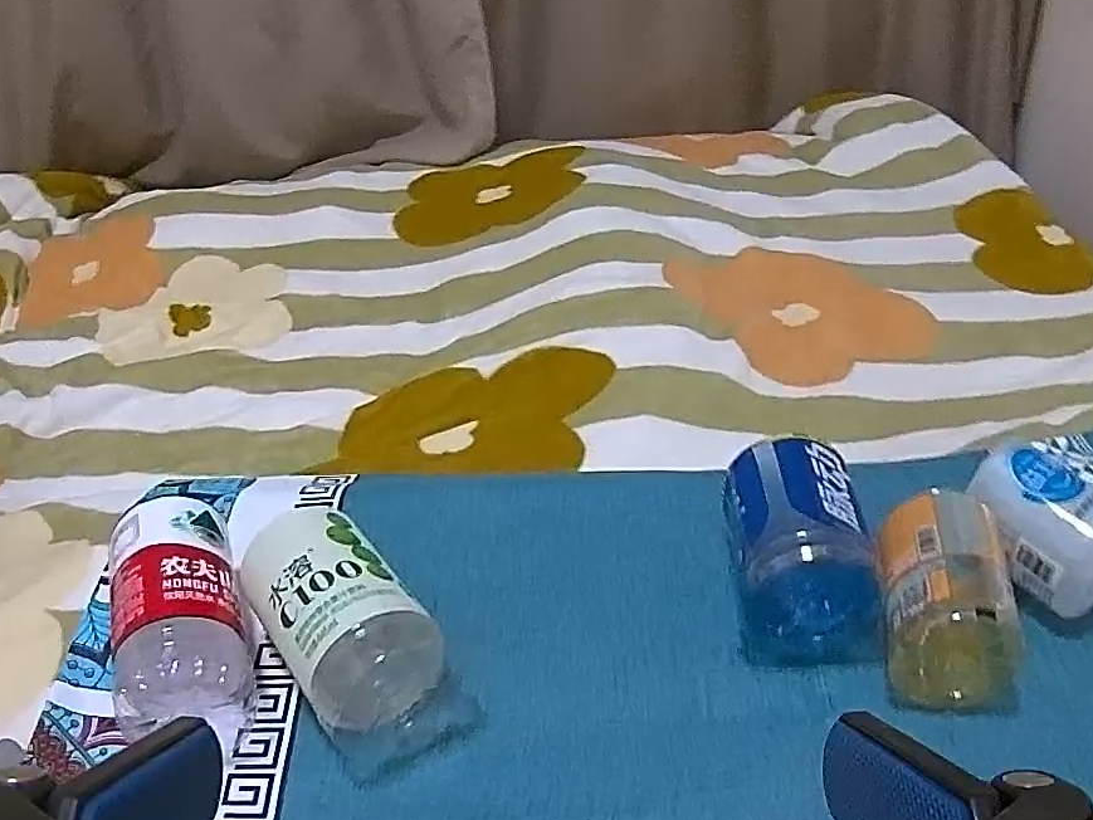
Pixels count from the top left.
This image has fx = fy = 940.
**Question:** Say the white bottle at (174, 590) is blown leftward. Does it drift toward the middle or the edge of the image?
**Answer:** the edge

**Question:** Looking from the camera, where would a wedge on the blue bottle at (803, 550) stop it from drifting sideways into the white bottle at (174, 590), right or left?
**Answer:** left

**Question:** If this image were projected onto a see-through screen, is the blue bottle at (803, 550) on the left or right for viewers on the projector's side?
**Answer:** right

